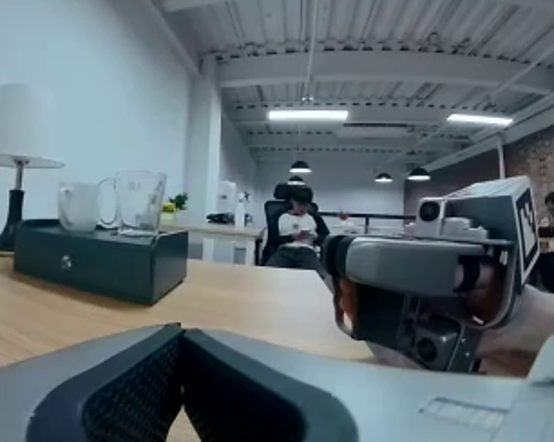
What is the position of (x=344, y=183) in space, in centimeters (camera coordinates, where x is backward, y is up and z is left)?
(-538.7, 67.2, -128.4)

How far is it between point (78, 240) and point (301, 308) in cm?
31.4

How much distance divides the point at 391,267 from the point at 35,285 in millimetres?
389

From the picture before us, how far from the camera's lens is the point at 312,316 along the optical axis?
0.37 m

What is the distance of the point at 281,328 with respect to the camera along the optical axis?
31.2 centimetres

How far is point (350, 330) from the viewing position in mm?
217

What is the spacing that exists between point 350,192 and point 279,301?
5218mm

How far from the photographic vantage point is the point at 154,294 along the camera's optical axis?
0.31 metres

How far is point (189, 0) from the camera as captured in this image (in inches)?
77.33

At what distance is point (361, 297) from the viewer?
0.656 ft

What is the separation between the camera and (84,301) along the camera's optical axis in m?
0.26

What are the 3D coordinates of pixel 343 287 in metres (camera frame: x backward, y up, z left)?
(-0.210, -0.047, -0.049)

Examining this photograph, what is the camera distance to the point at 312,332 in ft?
1.02

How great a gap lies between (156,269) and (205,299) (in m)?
0.09

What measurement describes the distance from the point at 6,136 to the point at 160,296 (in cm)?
42.9

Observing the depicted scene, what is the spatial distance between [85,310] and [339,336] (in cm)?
27.5

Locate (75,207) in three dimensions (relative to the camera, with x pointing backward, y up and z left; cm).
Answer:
(-34.6, 1.4, 30.8)

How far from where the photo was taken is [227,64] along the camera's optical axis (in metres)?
3.51
